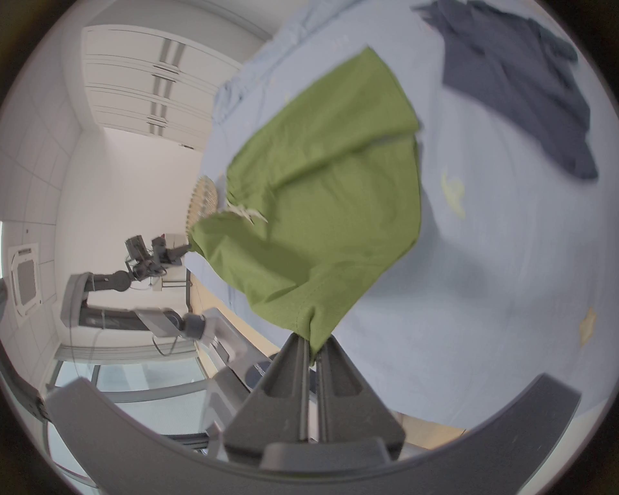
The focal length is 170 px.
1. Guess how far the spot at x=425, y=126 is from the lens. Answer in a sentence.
The camera is separated from the spot at x=425, y=126 by 14.7 cm.
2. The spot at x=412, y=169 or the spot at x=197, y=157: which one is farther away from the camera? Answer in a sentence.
When the spot at x=412, y=169 and the spot at x=197, y=157 are compared by camera distance, the farther is the spot at x=197, y=157.
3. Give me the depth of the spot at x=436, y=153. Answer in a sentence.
In this image, the depth of the spot at x=436, y=153 is roughly 14.1 cm.
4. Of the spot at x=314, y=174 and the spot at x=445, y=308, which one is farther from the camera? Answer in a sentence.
Of the spot at x=445, y=308 and the spot at x=314, y=174, the more distant from the viewpoint is the spot at x=314, y=174.
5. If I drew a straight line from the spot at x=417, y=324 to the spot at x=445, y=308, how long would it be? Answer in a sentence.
In the real scene, the spot at x=417, y=324 and the spot at x=445, y=308 are separated by 3.3 cm, point to point.
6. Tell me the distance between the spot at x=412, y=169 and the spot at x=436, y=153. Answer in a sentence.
The Euclidean distance from the spot at x=412, y=169 to the spot at x=436, y=153 measures 3.4 cm.
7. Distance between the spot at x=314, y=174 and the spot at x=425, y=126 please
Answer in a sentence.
Taking depth into account, the spot at x=314, y=174 and the spot at x=425, y=126 are 16.9 cm apart.
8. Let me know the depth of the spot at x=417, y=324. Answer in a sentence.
The spot at x=417, y=324 lies at roughly 14.5 cm from the camera.
